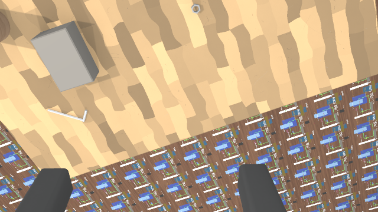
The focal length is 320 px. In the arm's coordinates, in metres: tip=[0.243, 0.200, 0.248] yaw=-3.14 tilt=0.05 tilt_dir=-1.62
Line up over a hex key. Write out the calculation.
Hex key: at (70, 116)
Spot straight below the gripper: (170, 7)
Offset right in the image ≈ -0.140 m
Offset up in the image ≈ -0.146 m
Image right, in the arm's axes = (cos(yaw), sin(yaw)) = (cos(-3.14), sin(-3.14)) = (-1.000, -0.002)
Image up, in the arm's axes = (-sin(yaw), cos(yaw)) = (0.002, -1.000)
Move = offset right × image right + offset up × image up = -0.140 × (-1.000, -0.002) + (-0.146) × (0.002, -1.000) = (0.140, 0.146) m
Target = tip + move = (0.243, 0.200) + (0.140, 0.146) = (0.383, 0.346) m
Distance to move = √(0.140² + 0.146²) = 0.202 m
Already lined up (within 0.02 m)? 0.202 ≥ 0.02, so no
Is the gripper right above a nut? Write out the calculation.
Nut: at (194, 11)
Spot straight below the gripper: (170, 7)
Offset right in the image ≈ 0.028 m
Offset up in the image ≈ -0.004 m
Image right, in the arm's axes = (cos(yaw), sin(yaw)) = (cos(-3.14), sin(-3.14)) = (-1.000, -0.002)
Image up, in the arm's axes = (-sin(yaw), cos(yaw)) = (0.002, -1.000)
Move = offset right × image right + offset up × image up = 0.028 × (-1.000, -0.002) + (-0.004) × (0.002, -1.000) = (-0.028, 0.004) m
Target = tip + move = (0.243, 0.200) + (-0.028, 0.004) = (0.215, 0.204) m
Distance to move = √((-0.028)² + 0.004²) = 0.028 m
Lined up (within 0.02 m)? 0.028 ≥ 0.02, so no
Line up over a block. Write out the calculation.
Block: at (66, 55)
Spot straight below the gripper: (170, 7)
Offset right in the image ≈ -0.119 m
Offset up in the image ≈ -0.047 m
Image right, in the arm's axes = (cos(yaw), sin(yaw)) = (cos(-3.14), sin(-3.14)) = (-1.000, -0.002)
Image up, in the arm's axes = (-sin(yaw), cos(yaw)) = (0.002, -1.000)
Move = offset right × image right + offset up × image up = -0.119 × (-1.000, -0.002) + (-0.047) × (0.002, -1.000) = (0.119, 0.047) m
Target = tip + move = (0.243, 0.200) + (0.119, 0.047) = (0.362, 0.247) m
Distance to move = √(0.119² + 0.047²) = 0.128 m
Already lined up (within 0.02 m)? 0.128 ≥ 0.02, so no
